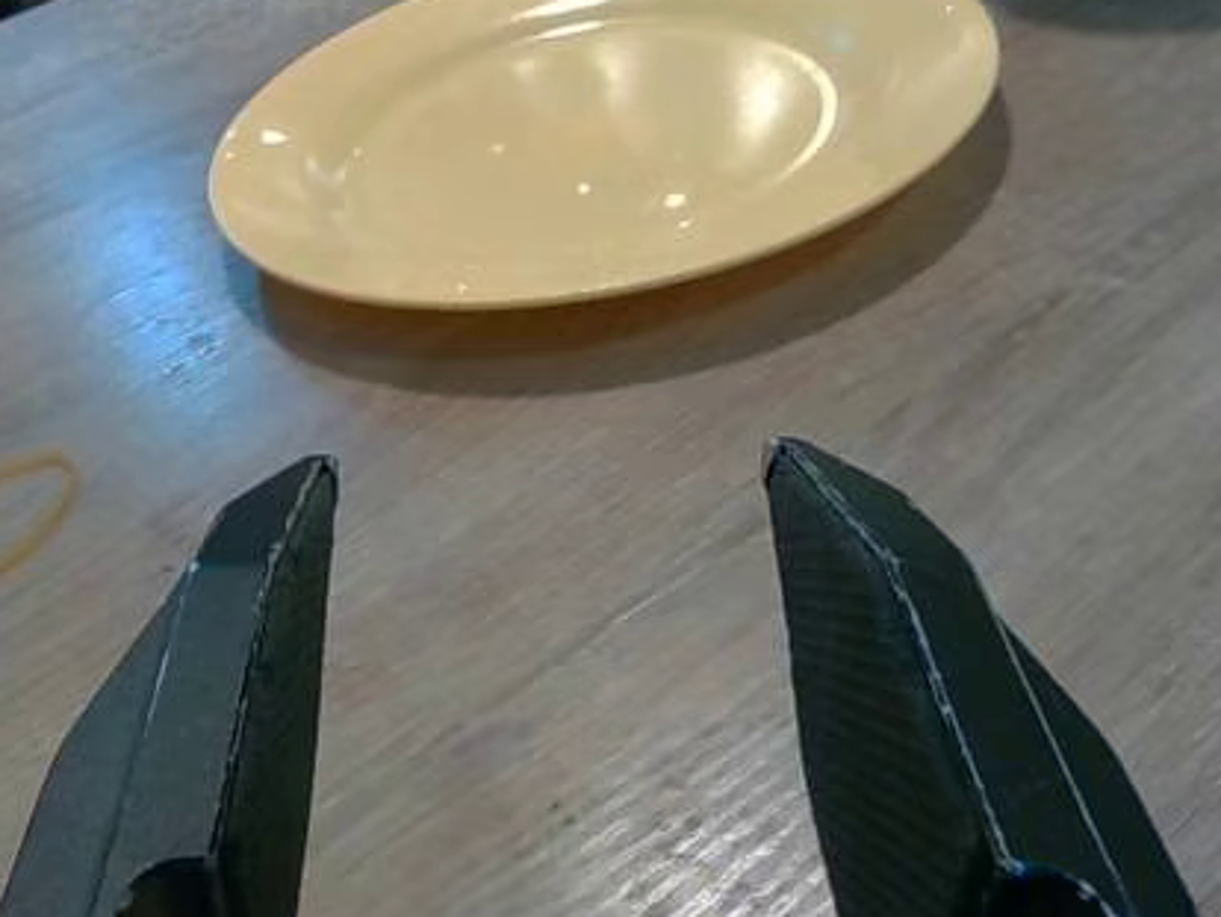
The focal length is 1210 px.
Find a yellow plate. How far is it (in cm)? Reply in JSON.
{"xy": [494, 98], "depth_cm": 36.4}
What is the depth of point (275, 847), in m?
0.080
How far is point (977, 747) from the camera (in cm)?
7.1
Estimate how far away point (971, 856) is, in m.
0.066
